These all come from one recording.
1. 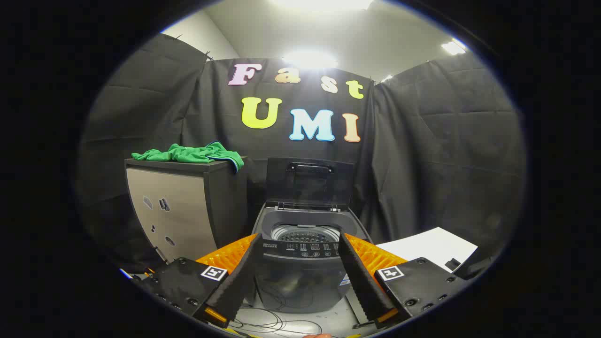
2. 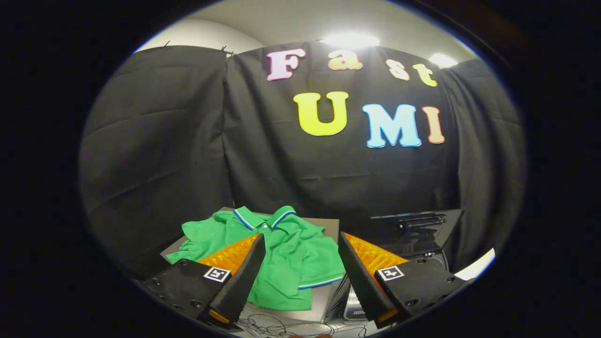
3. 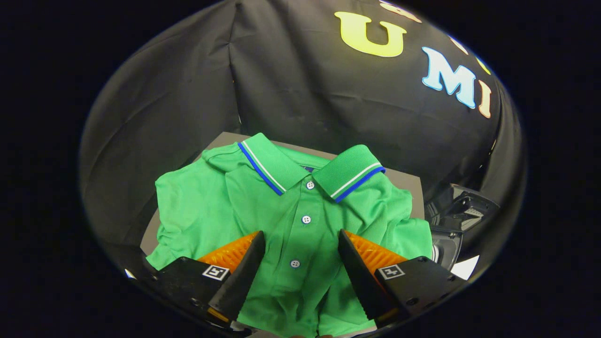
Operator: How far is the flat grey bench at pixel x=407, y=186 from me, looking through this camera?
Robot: About 20.4 cm.
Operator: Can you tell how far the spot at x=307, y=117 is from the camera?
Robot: About 69.7 cm.
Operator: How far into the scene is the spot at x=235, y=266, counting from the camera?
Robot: About 8.0 cm.
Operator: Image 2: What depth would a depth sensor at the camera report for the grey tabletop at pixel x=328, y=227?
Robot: About 34.3 cm.
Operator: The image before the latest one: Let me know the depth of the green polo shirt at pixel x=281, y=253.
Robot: About 24.4 cm.
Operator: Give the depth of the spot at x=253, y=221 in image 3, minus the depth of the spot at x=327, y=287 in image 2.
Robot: -2.6 cm.
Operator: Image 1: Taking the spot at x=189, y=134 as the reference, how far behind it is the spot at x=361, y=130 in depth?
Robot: About 38.3 cm.
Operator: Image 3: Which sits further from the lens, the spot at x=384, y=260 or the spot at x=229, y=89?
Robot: The spot at x=229, y=89.
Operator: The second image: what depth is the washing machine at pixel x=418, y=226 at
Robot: About 32.9 cm.
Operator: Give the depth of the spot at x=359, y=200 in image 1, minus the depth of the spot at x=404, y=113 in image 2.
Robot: 55.9 cm.
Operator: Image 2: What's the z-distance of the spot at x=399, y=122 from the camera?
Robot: About 77.6 cm.
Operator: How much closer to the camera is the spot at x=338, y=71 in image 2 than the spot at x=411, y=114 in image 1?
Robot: 18.1 cm.
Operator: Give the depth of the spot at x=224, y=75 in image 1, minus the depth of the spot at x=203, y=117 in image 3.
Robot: 43.2 cm.
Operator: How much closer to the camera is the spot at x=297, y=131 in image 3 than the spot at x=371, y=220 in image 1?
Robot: 38.9 cm.
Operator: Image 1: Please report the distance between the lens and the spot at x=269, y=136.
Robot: About 114.2 cm.
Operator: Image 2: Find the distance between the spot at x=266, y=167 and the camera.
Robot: About 92.6 cm.
